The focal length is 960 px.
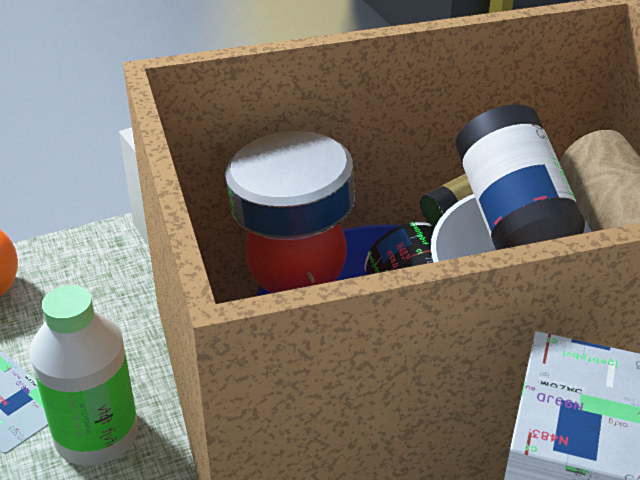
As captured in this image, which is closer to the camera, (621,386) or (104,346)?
(621,386)

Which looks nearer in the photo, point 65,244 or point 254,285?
point 254,285

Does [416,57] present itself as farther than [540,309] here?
Yes

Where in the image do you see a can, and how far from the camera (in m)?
[291,185], 0.613 m

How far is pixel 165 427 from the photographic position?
675mm

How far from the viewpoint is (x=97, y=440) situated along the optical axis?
0.635 meters

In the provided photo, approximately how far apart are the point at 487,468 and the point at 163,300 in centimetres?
24.5

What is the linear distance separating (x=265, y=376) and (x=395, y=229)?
21.7 centimetres

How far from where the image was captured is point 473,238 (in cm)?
63.8

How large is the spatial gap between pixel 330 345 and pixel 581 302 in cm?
13.9

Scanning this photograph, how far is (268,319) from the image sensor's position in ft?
1.475

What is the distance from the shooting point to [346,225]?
2.490 feet

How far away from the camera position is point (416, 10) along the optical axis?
2472mm

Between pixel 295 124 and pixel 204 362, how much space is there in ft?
0.897

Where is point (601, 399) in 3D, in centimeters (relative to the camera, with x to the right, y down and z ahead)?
(13.1, 7.4, 44.7)

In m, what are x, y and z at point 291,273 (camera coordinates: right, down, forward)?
(-0.019, 0.023, 0.645)

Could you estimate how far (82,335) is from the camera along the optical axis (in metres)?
0.595

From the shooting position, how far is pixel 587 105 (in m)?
0.753
